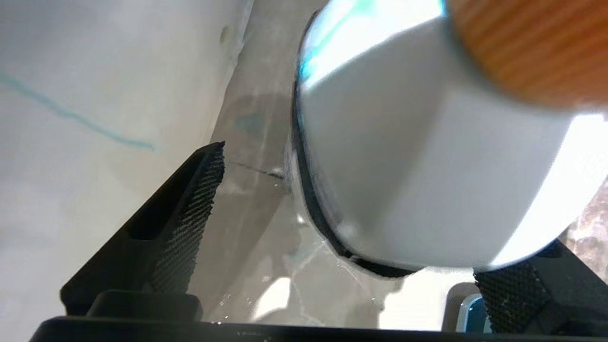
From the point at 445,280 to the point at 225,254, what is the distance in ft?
0.642

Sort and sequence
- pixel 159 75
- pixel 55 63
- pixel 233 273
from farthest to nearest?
pixel 233 273 > pixel 159 75 > pixel 55 63

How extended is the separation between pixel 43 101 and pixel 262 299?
0.210 m

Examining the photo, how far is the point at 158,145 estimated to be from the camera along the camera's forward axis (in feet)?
0.666

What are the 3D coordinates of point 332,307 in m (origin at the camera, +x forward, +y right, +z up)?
(0.265, 0.023, -0.120)

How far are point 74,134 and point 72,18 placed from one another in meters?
0.049

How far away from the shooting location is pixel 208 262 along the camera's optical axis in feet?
0.861

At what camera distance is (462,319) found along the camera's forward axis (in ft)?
0.838

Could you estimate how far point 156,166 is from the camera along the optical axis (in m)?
0.208

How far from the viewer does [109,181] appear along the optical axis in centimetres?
16.9

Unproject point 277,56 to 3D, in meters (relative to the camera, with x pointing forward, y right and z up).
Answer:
(0.290, -0.027, 0.108)

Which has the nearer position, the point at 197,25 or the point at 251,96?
the point at 197,25

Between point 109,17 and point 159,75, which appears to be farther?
point 159,75

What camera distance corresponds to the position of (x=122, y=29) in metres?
0.147

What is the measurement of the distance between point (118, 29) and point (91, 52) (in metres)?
0.019

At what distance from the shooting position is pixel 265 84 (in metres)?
0.288

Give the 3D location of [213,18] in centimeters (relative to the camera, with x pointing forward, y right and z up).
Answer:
(22.6, -6.9, 11.3)

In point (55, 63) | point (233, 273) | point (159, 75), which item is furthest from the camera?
point (233, 273)

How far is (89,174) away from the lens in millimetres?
153

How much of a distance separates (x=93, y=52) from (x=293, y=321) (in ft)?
0.780

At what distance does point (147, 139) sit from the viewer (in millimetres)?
189

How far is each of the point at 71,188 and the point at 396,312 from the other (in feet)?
0.840

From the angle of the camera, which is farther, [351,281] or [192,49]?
[351,281]
